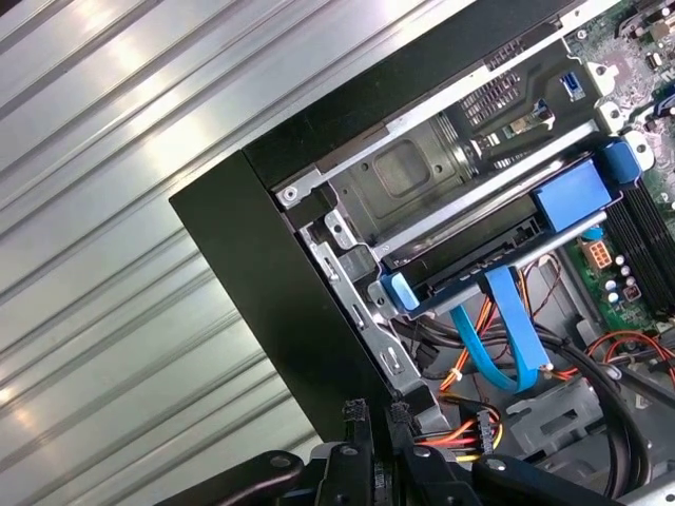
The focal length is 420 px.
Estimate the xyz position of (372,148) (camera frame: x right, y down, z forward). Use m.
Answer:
(0.014, -0.044, 0.167)

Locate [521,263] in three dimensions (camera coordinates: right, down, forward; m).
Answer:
(0.083, 0.002, 0.188)

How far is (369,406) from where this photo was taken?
6.78 inches

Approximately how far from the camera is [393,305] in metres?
0.184

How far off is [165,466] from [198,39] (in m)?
0.364

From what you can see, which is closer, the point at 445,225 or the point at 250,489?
the point at 250,489

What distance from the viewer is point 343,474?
0.103 meters

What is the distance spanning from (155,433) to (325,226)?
0.294m

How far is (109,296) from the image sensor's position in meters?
0.351

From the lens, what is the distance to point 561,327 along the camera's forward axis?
343mm

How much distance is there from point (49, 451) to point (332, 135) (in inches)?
15.51

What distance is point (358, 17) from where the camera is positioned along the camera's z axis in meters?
0.324

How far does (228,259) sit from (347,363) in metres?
0.064

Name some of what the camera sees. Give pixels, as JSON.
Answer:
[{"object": "bundled power wires", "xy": [464, 430]}]

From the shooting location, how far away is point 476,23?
0.509 ft

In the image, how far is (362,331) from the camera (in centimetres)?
17.5

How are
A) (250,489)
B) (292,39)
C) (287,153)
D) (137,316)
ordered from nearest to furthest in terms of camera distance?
(250,489) < (287,153) < (292,39) < (137,316)
